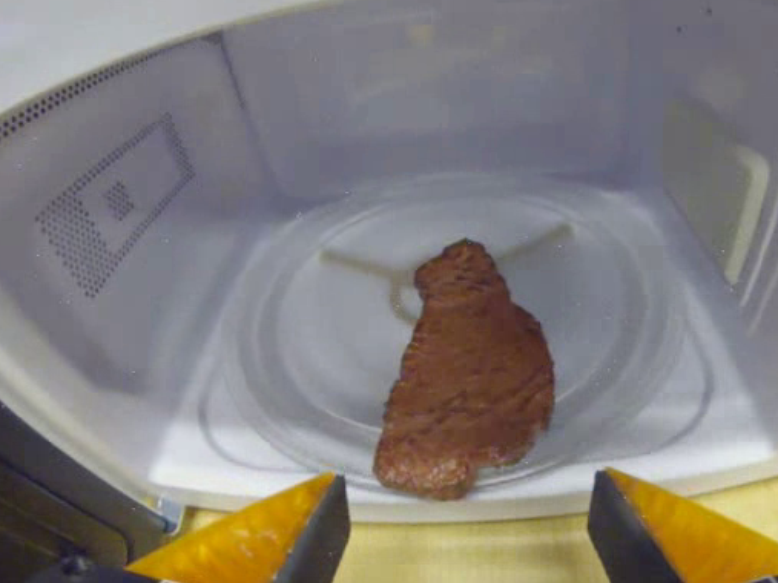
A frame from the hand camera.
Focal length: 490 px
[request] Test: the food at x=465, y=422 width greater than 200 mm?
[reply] No
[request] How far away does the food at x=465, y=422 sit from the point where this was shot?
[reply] Close to 209 mm.
